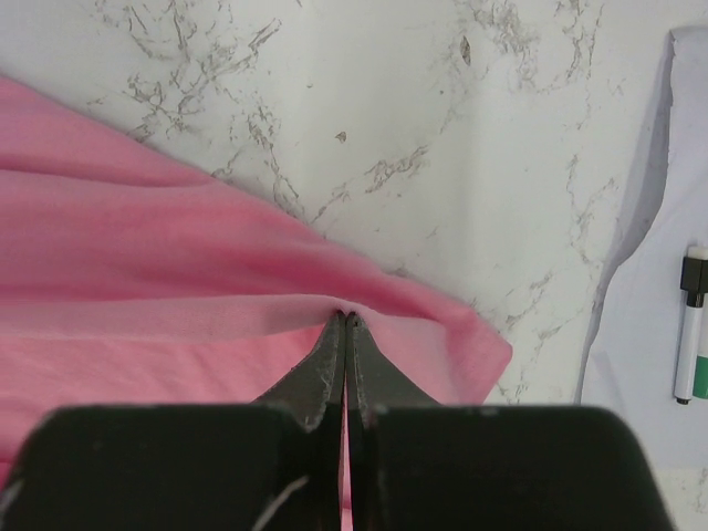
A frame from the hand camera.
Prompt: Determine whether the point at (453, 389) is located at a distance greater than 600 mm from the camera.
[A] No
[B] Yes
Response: A

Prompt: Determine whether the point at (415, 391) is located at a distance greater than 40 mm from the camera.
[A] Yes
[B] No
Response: A

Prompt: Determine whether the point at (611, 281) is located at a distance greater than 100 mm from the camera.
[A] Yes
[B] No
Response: A

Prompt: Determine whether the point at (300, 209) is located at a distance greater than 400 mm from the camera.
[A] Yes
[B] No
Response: B

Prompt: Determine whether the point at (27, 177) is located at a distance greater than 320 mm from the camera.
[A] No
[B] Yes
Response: A

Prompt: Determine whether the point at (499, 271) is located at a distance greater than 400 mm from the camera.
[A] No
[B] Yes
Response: A

